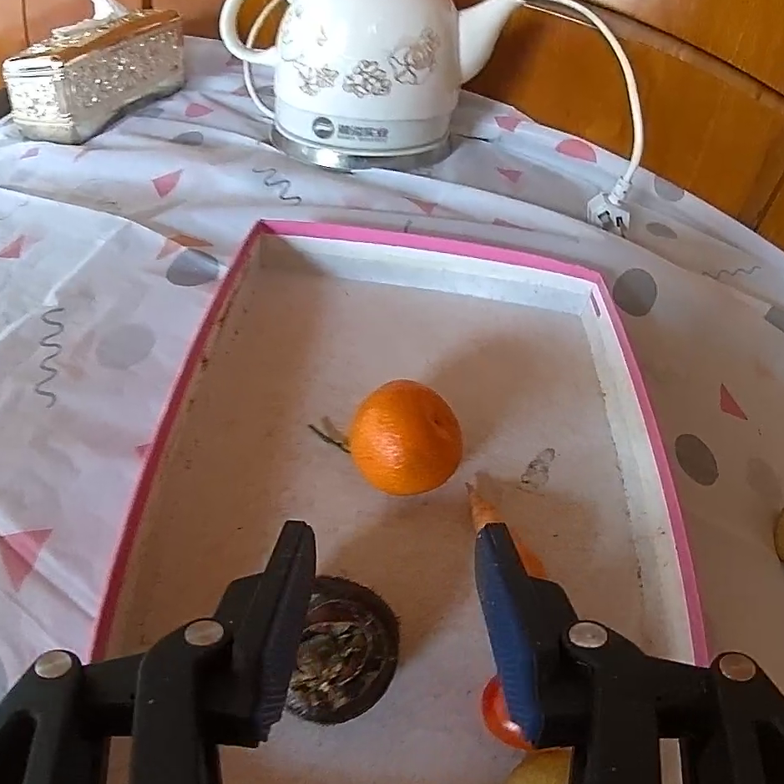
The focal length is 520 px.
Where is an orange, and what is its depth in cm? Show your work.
Position in the image: (403, 431)
Endpoints: (374, 390), (434, 487)
Apparent size = sqrt((434 - 374)^2 + (487 - 390)^2) = 114 px
True size ≈ 3.9 cm
Depth = focal length * true size / apparent size = 520 * 3.9 / 114 = 17.8 cm
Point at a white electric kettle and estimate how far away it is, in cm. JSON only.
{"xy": [371, 58], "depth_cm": 29.5}
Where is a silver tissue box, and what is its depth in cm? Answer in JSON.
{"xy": [69, 84], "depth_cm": 32.8}
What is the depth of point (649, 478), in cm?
18.9
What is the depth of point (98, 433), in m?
0.193
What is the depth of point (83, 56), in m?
0.319
